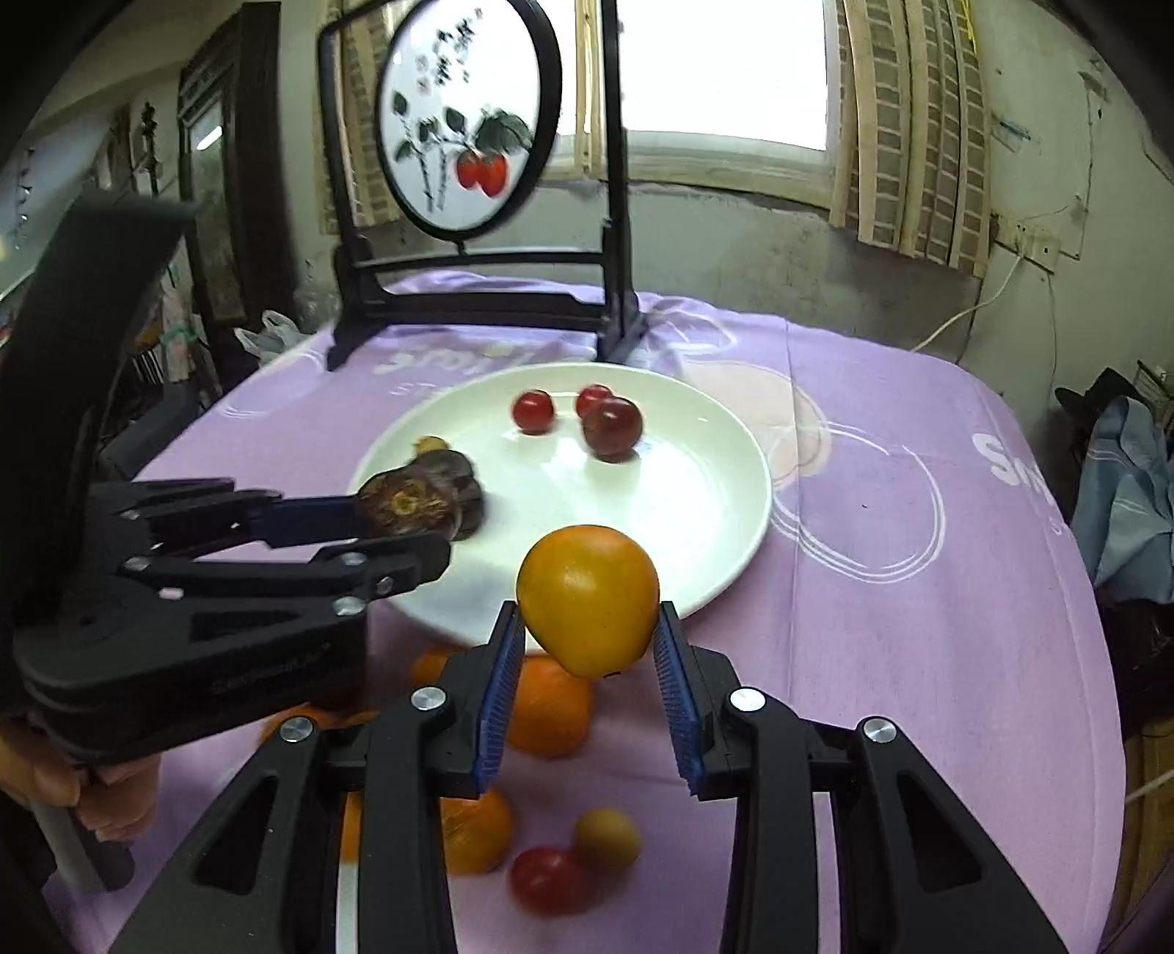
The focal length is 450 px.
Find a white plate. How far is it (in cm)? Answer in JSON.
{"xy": [690, 498], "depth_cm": 27.3}
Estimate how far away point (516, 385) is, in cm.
35.3
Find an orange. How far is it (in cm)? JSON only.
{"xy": [588, 588], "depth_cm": 10.1}
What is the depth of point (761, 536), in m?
0.211
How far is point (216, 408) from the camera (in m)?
0.407
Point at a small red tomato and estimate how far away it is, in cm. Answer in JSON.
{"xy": [548, 879], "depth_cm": 11.6}
